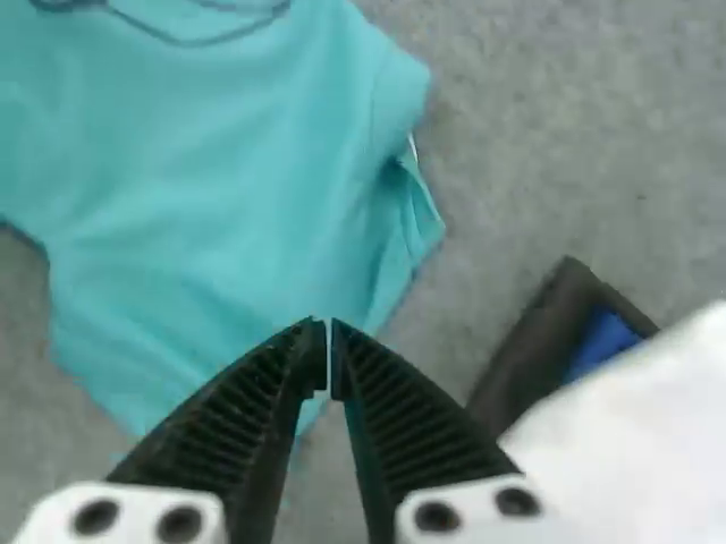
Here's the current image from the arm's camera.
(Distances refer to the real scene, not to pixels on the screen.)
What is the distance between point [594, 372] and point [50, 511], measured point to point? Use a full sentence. The direct distance between point [594, 372] and point [50, 511] works out to 21.2 cm.
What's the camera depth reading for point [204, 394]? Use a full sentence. The camera sees point [204, 394] at a depth of 10.1 cm.
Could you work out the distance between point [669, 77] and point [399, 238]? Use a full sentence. A straight line from point [669, 77] to point [399, 238] would be 17.0 cm long.
